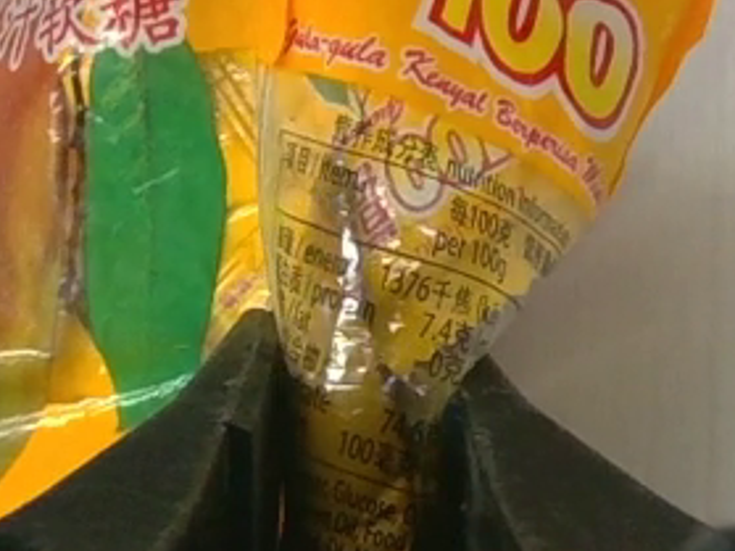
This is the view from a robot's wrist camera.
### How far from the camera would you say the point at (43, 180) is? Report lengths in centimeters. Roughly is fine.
15 cm

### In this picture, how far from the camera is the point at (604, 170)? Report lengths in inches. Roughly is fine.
5 in

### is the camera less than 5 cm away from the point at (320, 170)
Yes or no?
no

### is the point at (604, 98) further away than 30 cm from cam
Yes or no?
no

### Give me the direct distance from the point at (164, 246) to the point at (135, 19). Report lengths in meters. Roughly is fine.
0.03 m

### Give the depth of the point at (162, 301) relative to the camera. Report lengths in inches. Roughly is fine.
5 in

